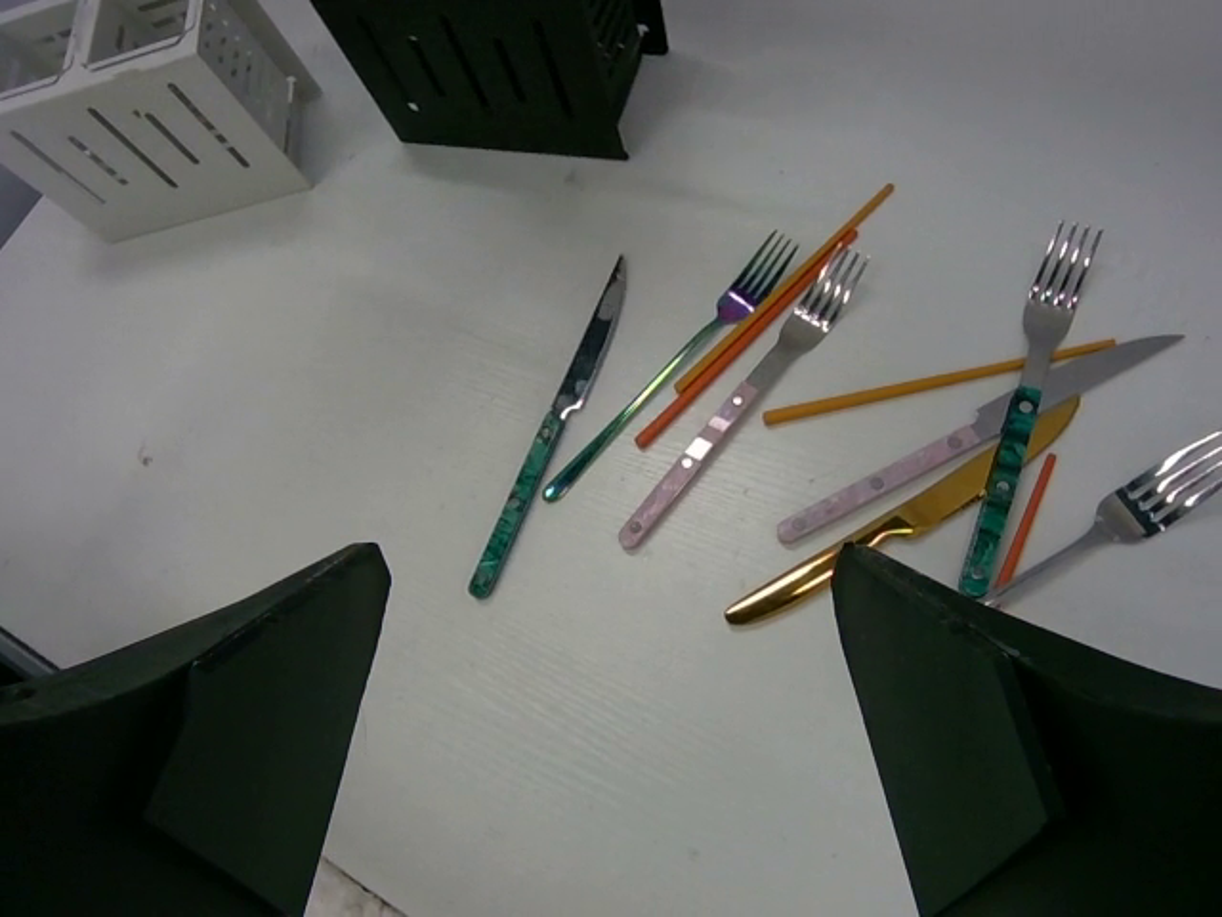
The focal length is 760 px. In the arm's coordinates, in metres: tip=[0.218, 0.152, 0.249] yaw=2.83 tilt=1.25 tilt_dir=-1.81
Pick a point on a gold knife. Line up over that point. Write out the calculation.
Gold knife: at (961, 488)
Spot straight below the gripper: (722, 684)
Gap right in the picture ≈ 0.126 m
Gap up in the picture ≈ 0.093 m
Picture right, in the arm's axes = (cos(yaw), sin(yaw)) = (cos(2.83), sin(2.83)) = (-0.952, 0.307)
Picture up, in the arm's axes = (-sin(yaw), cos(yaw)) = (-0.307, -0.952)
Move = gap right · picture right + gap up · picture up = 0.126 · (-0.952, 0.307) + 0.093 · (-0.307, -0.952) = (-0.149, -0.050) m
New position = tip + move = (0.218, 0.152) + (-0.149, -0.050) = (0.069, 0.102) m
Length of the move = √((-0.149)² + (-0.050)²) = 0.157 m
Lined up before moving (within 0.02 m)? 0.157 ≥ 0.02, so no
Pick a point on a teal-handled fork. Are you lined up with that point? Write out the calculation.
Teal-handled fork: at (766, 268)
Spot straight below the gripper: (722, 684)
Gap right in the picture ≈ 0.040 m
Gap up in the picture ≈ 0.242 m
Picture right, in the arm's axes = (cos(yaw), sin(yaw)) = (cos(2.83), sin(2.83)) = (-0.952, 0.307)
Picture up, in the arm's axes = (-sin(yaw), cos(yaw)) = (-0.307, -0.952)
Move = gap right · picture right + gap up · picture up = 0.040 · (-0.952, 0.307) + 0.242 · (-0.307, -0.952) = (-0.112, -0.218) m
New position = tip + move = (0.218, 0.152) + (-0.112, -0.218) = (0.106, -0.066) m
Length of the move = √((-0.112)² + (-0.218)²) = 0.245 m
Lined up (within 0.02 m)? 0.245 ≥ 0.02, so no
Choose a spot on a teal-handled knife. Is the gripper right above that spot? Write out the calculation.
Teal-handled knife: at (569, 400)
Spot straight below the gripper: (722, 684)
Gap right in the picture ≈ -0.081 m
Gap up in the picture ≈ 0.165 m
Picture right, in the arm's axes = (cos(yaw), sin(yaw)) = (cos(2.83), sin(2.83)) = (-0.952, 0.307)
Picture up, in the arm's axes = (-sin(yaw), cos(yaw)) = (-0.307, -0.952)
Move = gap right · picture right + gap up · picture up = -0.081 · (-0.952, 0.307) + 0.165 · (-0.307, -0.952) = (0.026, -0.182) m
New position = tip + move = (0.218, 0.152) + (0.026, -0.182) = (0.244, -0.030) m
Length of the move = √(0.026² + (-0.182)²) = 0.184 m
Lined up (within 0.02 m)? 0.184 ≥ 0.02, so no
